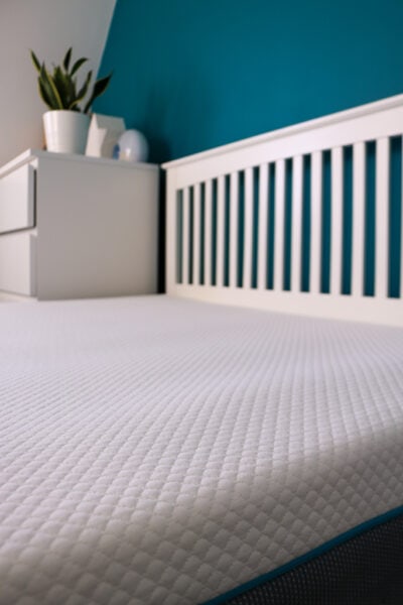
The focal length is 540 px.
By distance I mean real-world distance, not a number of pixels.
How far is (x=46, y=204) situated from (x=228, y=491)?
1.67 m

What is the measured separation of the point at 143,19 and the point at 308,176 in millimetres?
1275

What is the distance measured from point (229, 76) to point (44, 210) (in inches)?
30.3

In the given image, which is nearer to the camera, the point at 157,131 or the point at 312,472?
the point at 312,472

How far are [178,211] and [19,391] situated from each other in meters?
1.52

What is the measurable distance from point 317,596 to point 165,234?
1.82 meters

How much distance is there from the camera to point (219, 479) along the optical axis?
342 millimetres

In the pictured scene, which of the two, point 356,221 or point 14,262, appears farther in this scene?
point 14,262

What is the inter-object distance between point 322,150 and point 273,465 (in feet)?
3.77

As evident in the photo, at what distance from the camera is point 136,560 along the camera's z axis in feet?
0.93

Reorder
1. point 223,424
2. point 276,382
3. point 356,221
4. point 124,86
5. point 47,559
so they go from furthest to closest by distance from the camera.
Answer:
point 124,86, point 356,221, point 276,382, point 223,424, point 47,559

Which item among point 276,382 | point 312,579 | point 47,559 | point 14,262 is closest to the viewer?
point 47,559

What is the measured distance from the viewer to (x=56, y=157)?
185 centimetres

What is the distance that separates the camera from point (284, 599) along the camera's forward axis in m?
0.34

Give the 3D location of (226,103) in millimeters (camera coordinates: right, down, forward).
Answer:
(84, -678, 1851)

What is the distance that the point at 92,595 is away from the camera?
0.86ft

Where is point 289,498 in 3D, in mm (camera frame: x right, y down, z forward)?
(59, 131, 362)

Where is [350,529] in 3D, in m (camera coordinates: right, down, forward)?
(0.11, 0.17, 0.40)

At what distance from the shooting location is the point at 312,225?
1393 mm

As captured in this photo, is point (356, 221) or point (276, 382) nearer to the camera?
point (276, 382)

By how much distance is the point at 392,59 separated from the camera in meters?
1.30

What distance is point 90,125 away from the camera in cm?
217

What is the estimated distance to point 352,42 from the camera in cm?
140
